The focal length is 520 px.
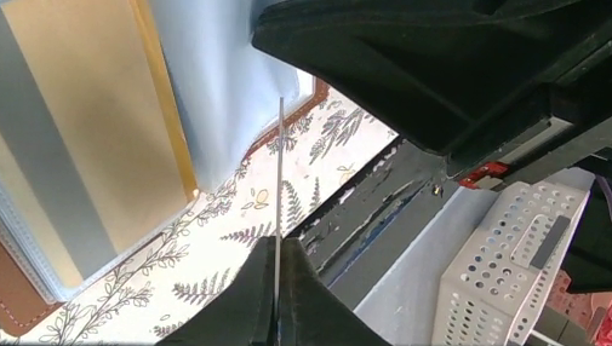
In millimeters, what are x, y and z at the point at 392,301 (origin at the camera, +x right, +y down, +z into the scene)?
(76, 114, 463)

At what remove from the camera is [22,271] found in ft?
0.484

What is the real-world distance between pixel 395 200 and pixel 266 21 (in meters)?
0.224

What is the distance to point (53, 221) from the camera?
0.140 m

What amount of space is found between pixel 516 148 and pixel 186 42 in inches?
4.17

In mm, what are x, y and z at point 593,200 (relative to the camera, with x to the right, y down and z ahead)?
(360, 34, 662)

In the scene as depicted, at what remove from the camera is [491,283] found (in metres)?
0.550

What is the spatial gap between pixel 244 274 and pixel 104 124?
6.6cm

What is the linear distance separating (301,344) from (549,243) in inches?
22.13

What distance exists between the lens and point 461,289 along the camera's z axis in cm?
55.7

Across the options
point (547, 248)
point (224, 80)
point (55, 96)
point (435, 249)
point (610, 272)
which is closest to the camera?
point (55, 96)

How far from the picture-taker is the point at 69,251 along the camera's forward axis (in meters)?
0.147

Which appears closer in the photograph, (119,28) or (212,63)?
(119,28)

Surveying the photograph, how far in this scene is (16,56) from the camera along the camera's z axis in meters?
0.118

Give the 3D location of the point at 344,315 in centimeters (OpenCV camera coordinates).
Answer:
(0.6, 2.3, 8.6)

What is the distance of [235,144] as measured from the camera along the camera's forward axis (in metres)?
0.192

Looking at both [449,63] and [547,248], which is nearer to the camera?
[449,63]

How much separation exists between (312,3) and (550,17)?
0.235 ft

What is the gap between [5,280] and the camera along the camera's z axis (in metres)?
0.144

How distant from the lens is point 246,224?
24.0cm

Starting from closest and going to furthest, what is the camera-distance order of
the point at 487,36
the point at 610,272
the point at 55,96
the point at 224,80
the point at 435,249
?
the point at 55,96 < the point at 487,36 < the point at 224,80 < the point at 435,249 < the point at 610,272

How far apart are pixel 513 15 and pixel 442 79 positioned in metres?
0.038

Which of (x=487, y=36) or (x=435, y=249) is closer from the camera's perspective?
(x=487, y=36)
